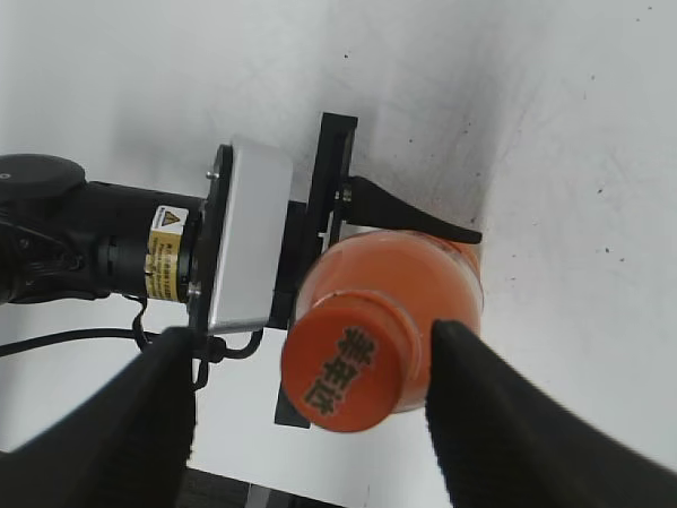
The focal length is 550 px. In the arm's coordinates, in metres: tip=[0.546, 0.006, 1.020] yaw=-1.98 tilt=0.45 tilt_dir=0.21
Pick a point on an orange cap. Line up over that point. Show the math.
Orange cap: pixel (346, 353)
Where the gripper would land: (323, 356)
Error right in the image ≈ 0.006 m
Error up in the image ≈ 0.001 m
Image right, in the arm's axes = (cos(yaw), sin(yaw)) = (cos(-1.98), sin(-1.98)) = (-0.398, -0.917)
Image up, in the arm's axes = (-sin(yaw), cos(yaw)) = (0.917, -0.398)
Move = error right * image right + error up * image up = 0.006 * (-0.398, -0.917) + 0.001 * (0.917, -0.398) = (-0.001, -0.006) m
New position = tip + move = (0.546, 0.006) + (-0.001, -0.006) = (0.545, 0.000) m
Distance to move = sqrt((-0.001)^2 + (-0.006)^2) = 0.006 m
Lined up already (within 0.02 m)? 0.006 < 0.02, so yes
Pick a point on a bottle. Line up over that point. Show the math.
Bottle: pixel (372, 299)
Where the gripper would land: (323, 356)
Error right in the image ≈ 0.010 m
Error up in the image ≈ 0.012 m
Image right, in the arm's axes = (cos(yaw), sin(yaw)) = (cos(-1.98), sin(-1.98)) = (-0.398, -0.917)
Image up, in the arm's axes = (-sin(yaw), cos(yaw)) = (0.917, -0.398)
Move = error right * image right + error up * image up = 0.010 * (-0.398, -0.917) + 0.012 * (0.917, -0.398) = (0.007, -0.014) m
New position = tip + move = (0.546, 0.006) + (0.007, -0.014) = (0.553, -0.008) m
Distance to move = sqrt(0.007^2 + (-0.014)^2) = 0.016 m
Lined up already (within 0.02 m)? 0.016 < 0.02, so yes
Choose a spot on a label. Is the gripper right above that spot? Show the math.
Label: pixel (168, 223)
Where the gripper would land: (323, 356)
Error right in the image ≈ -0.108 m
Error up in the image ≈ 0.030 m
Image right, in the arm's axes = (cos(yaw), sin(yaw)) = (cos(-1.98), sin(-1.98)) = (-0.398, -0.917)
Image up, in the arm's axes = (-sin(yaw), cos(yaw)) = (0.917, -0.398)
Move = error right * image right + error up * image up = -0.108 * (-0.398, -0.917) + 0.030 * (0.917, -0.398) = (0.070, 0.087) m
New position = tip + move = (0.546, 0.006) + (0.070, 0.087) = (0.616, 0.093) m
Distance to move = sqrt(0.070^2 + 0.087^2) = 0.112 m
Lined up (within 0.02 m)? 0.112 >= 0.02, so no
